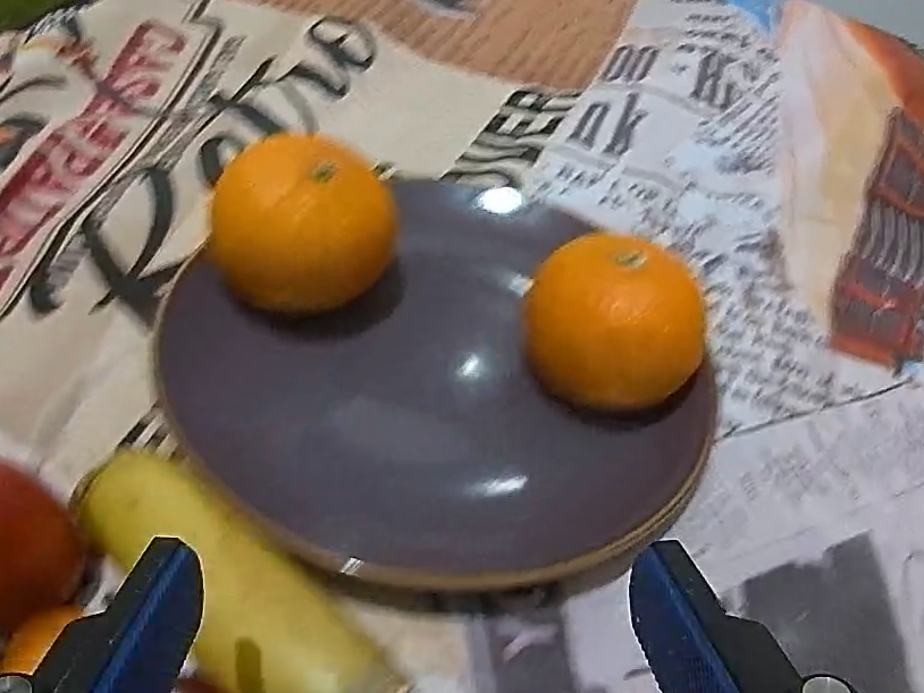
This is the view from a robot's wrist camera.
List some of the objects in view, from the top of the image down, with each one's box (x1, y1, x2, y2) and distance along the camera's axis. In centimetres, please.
1. small orange fruit: [207, 134, 397, 315]; 22.3 cm
2. dark gray plate: [156, 180, 716, 591]; 22.6 cm
3. small orange fruit: [523, 233, 706, 413]; 21.1 cm

